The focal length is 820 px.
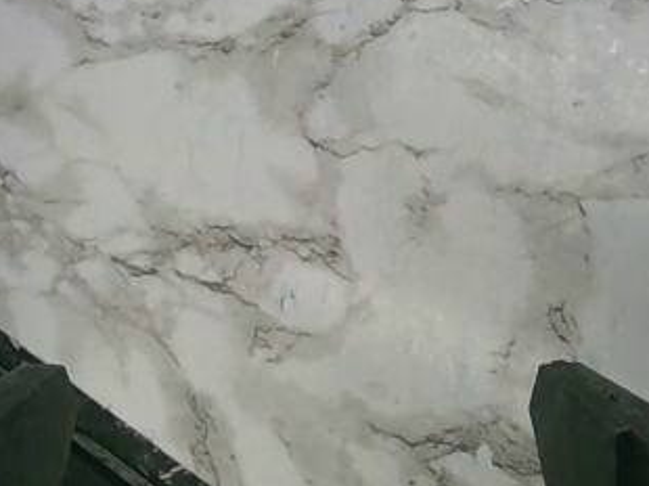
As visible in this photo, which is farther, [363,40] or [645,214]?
[363,40]

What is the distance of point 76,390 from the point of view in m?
0.390

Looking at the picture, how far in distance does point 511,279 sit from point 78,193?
0.218m

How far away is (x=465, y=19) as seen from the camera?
0.272 m

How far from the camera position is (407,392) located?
28.3cm

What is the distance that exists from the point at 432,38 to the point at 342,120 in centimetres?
4.4

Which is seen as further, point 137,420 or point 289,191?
point 137,420

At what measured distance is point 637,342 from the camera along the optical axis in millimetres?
238

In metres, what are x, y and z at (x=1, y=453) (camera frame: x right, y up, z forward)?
(-0.046, -0.030, 0.116)

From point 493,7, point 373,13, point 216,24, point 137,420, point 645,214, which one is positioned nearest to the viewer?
point 645,214

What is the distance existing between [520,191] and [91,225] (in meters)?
0.209

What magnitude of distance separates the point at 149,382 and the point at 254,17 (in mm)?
160

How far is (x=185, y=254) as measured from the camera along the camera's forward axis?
0.346 metres

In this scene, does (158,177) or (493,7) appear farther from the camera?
(158,177)

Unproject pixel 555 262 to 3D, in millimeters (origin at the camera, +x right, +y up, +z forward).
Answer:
(71, -6, 253)

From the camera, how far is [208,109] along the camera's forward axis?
0.338m

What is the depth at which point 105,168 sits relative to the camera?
0.376 m

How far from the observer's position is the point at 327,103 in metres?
0.304

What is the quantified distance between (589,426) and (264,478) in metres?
0.224

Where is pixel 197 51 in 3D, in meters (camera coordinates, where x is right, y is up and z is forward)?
(-0.052, 0.079, 0.342)

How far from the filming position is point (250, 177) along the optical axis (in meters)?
0.325

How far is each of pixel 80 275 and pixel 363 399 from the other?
16.3 cm

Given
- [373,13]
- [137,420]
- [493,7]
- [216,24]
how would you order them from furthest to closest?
[137,420], [216,24], [373,13], [493,7]
